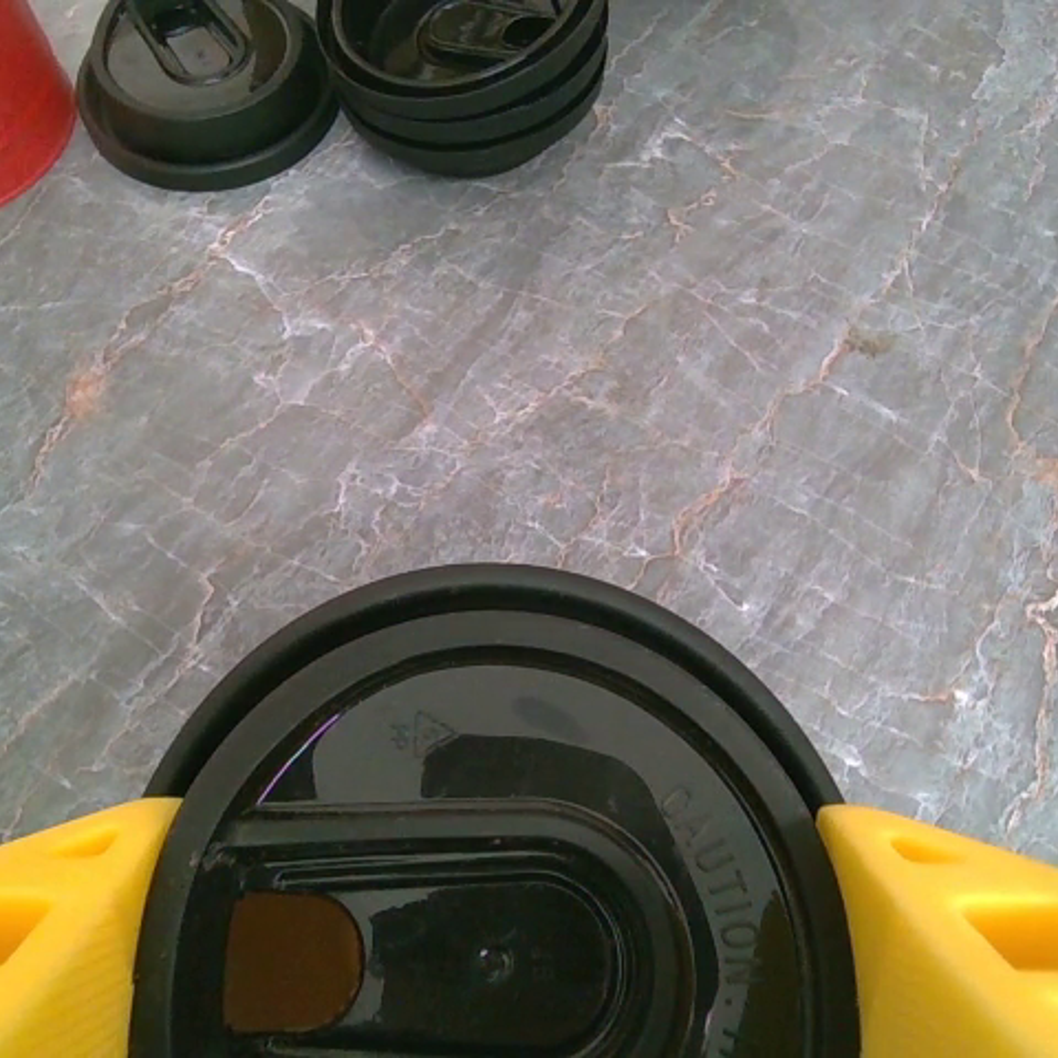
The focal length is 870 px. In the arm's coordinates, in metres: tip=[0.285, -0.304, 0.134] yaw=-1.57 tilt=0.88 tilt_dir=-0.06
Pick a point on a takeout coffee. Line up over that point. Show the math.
Takeout coffee: at (492, 884)
Where the gripper would land: (502, 851)
Offset right in the picture ≈ -0.001 m
Offset up in the picture ≈ -0.004 m
Picture right, in the arm's axes = (cos(yaw), sin(yaw)) = (cos(-1.57), sin(-1.57)) = (0.001, -1.000)
Picture up, in the arm's axes = (-sin(yaw), cos(yaw)) = (1.000, 0.001)
Move = offset right * picture right + offset up * picture up = -0.001 * (0.001, -1.000) + (-0.004) * (1.000, 0.001) = (-0.004, 0.001) m
Target = tip + move = (0.285, -0.304) + (-0.004, 0.001) = (0.281, -0.303) m
Length of the move = sqrt((-0.004)^2 + 0.001^2) = 0.004 m
Lined up to begin with (within 0.02 m)? 0.004 < 0.02, so yes
